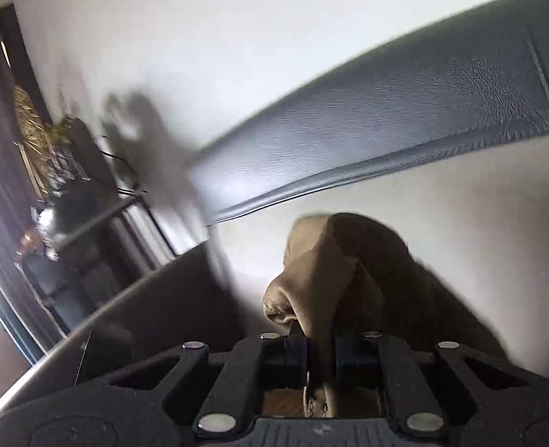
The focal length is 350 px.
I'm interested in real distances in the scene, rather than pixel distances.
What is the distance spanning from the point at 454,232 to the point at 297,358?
0.843ft

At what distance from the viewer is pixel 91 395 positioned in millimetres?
63

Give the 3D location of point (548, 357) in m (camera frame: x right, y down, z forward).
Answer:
(0.266, 0.128, 0.249)

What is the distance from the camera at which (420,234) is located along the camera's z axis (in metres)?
0.321

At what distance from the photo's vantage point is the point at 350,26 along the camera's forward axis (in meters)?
0.313

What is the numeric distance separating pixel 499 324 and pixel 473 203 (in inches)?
4.85

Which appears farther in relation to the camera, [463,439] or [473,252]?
[473,252]

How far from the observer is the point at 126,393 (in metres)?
0.065

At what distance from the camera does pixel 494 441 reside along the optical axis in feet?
0.145

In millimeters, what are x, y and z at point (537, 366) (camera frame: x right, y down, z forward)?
(263, 141, 259)

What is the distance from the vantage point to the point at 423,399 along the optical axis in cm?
6.1

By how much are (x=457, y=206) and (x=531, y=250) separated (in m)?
0.079

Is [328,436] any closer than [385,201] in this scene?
Yes

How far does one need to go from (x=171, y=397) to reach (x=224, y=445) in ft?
0.064

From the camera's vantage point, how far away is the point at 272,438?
5.4cm

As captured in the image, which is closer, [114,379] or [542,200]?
[114,379]

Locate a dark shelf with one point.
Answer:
(100, 224)

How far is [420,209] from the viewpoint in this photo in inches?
12.32
